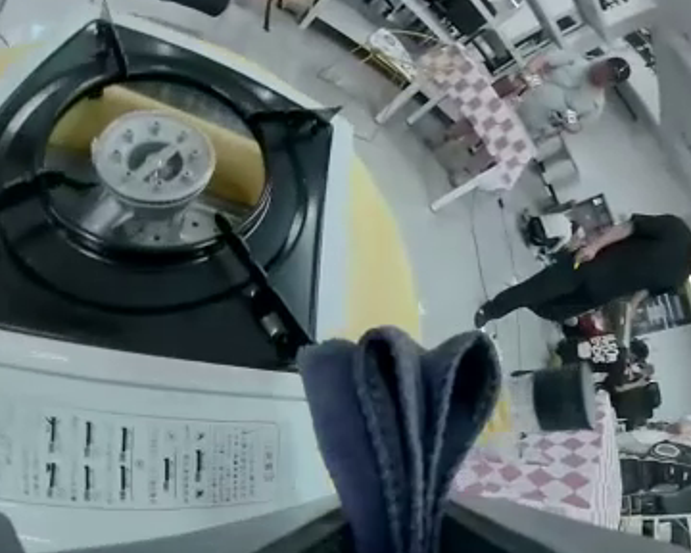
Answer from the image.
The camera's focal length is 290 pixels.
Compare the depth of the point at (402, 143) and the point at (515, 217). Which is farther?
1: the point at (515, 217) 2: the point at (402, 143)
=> 1
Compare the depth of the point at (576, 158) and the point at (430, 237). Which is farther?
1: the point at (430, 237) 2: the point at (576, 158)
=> 2
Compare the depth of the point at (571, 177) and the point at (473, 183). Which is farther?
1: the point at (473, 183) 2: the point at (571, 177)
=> 2
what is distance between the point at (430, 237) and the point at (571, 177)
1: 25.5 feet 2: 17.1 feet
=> 2
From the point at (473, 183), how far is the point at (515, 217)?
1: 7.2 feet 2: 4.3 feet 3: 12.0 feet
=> 1
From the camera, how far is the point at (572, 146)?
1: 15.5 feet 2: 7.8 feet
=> 1
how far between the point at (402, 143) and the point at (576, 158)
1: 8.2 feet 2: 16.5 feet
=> 2
